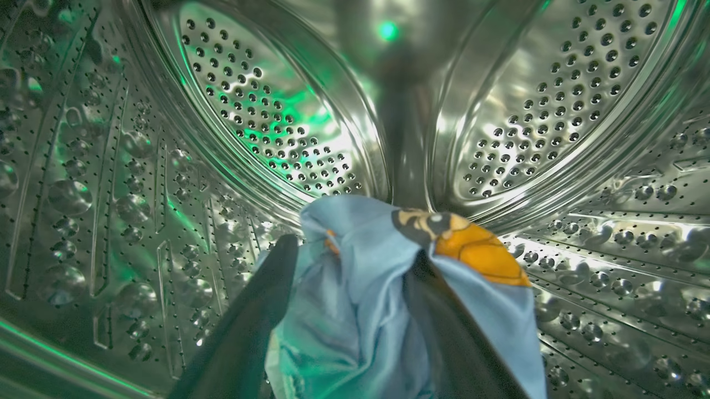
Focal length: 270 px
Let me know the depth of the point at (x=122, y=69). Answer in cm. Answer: It's 23.1 centimeters away.
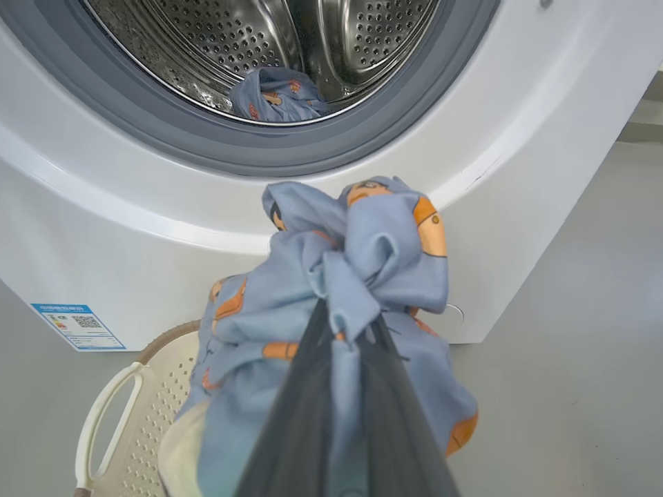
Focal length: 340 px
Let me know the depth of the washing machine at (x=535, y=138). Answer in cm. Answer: It's 24.1 centimeters away.
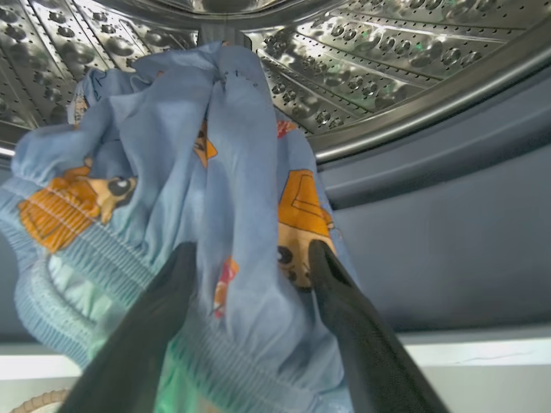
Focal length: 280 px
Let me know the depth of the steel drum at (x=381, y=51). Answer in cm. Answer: It's 34.5 centimeters away.
